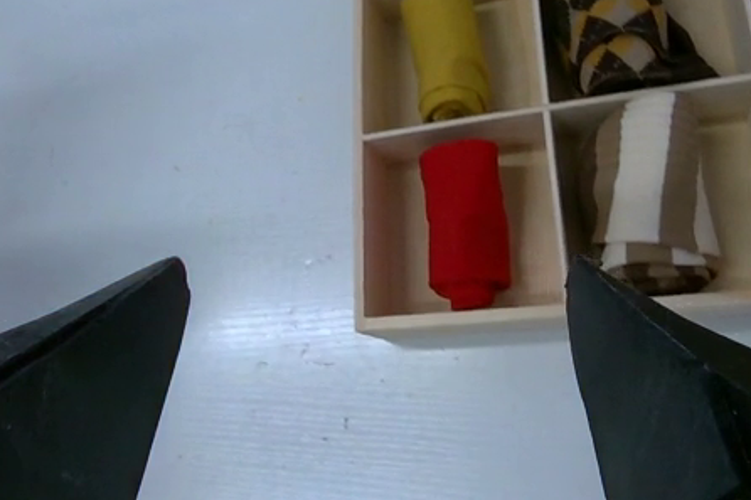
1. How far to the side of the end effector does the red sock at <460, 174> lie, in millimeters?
Approximately 39 millimeters right.
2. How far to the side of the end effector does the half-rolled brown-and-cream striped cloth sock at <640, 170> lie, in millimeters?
Approximately 125 millimeters right.
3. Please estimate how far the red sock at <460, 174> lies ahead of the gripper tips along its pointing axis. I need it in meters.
Close to 0.167 meters.
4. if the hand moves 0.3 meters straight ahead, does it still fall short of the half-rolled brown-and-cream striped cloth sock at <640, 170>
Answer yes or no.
No
